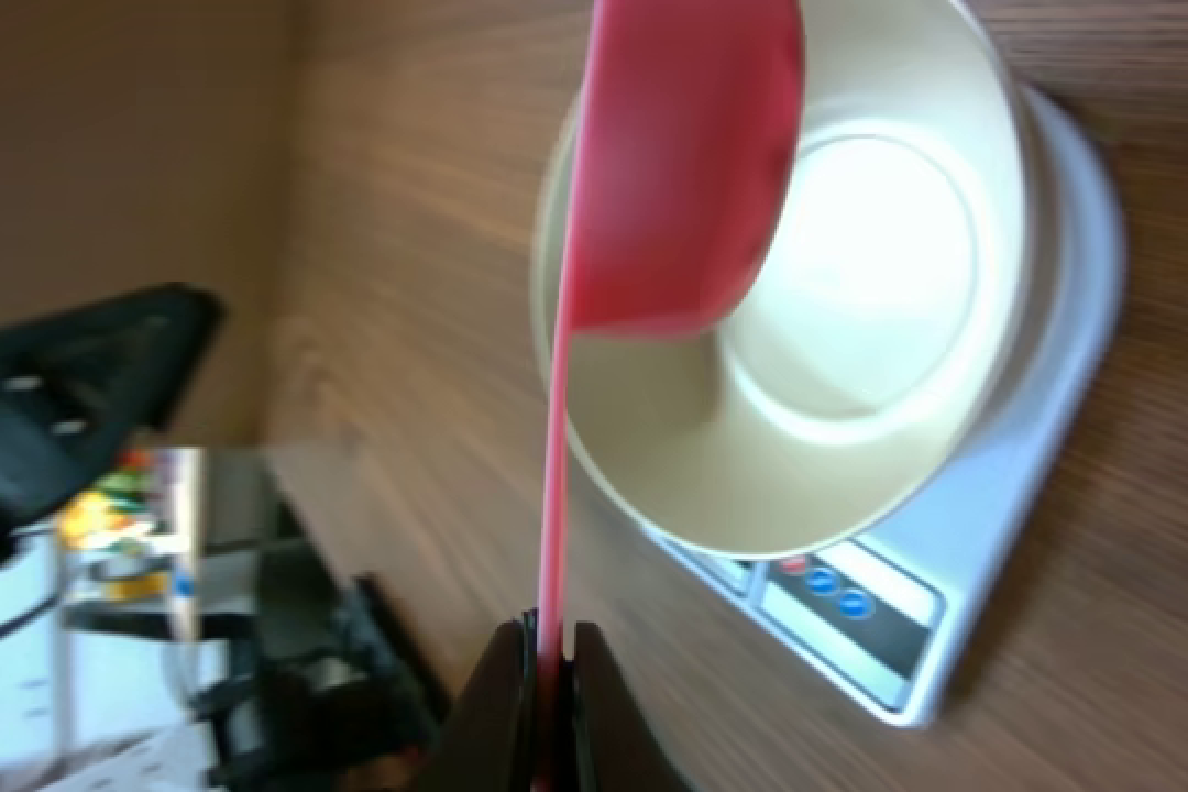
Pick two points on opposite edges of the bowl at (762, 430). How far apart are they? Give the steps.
Real size ≈ 14.6 cm
Edge pixels: (669, 537), (995, 56)
Size in pixels = sqrt((995 - 669)^2 + (537 - 56)^2) = 581 px
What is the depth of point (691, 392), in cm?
27.8
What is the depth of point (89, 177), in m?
0.780
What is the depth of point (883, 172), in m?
0.221
